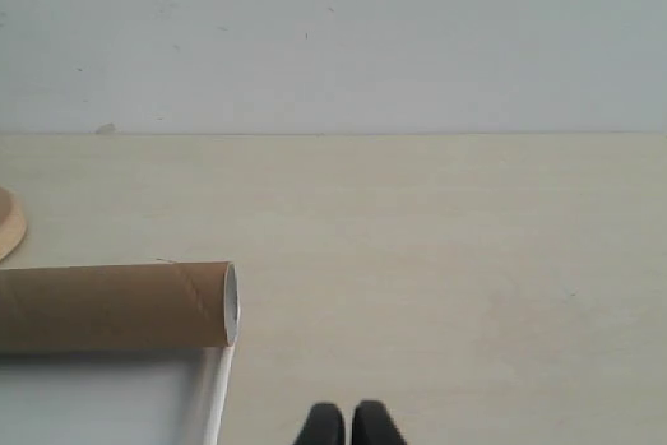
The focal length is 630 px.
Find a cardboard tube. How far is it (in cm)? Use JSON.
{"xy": [167, 305], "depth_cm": 34.5}
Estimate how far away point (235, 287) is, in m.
0.384
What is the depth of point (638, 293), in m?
0.446
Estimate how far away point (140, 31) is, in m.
0.593
